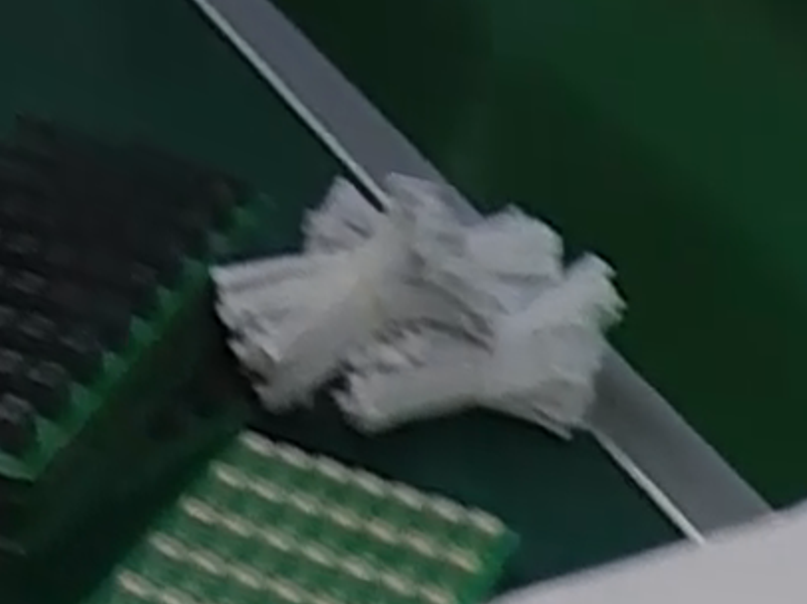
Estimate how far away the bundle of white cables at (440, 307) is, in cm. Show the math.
Opposite edges: (211, 269), (602, 359)
Actual size ≈ 16.7 cm
Size in the image = √((602 − 211)² + (359 − 269)²) = 401 px
Focal length ≈ 1540 px
Depth = focal length × actual size ÷ size in the image = 1540 × 16.7 ÷ 401 = 64.1 cm
